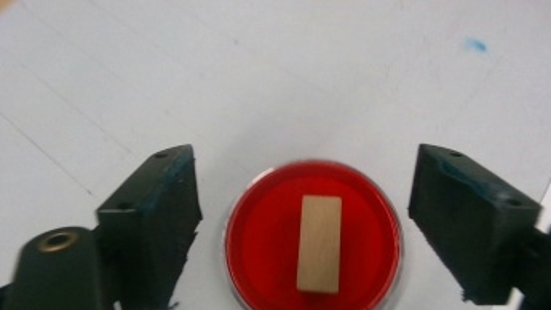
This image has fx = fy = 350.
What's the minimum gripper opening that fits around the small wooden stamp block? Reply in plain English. It's about 1.5 centimetres across.
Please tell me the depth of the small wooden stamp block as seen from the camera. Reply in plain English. 12.9 centimetres, roughly.
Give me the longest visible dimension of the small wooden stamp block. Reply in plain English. My estimate is 3.6 centimetres.
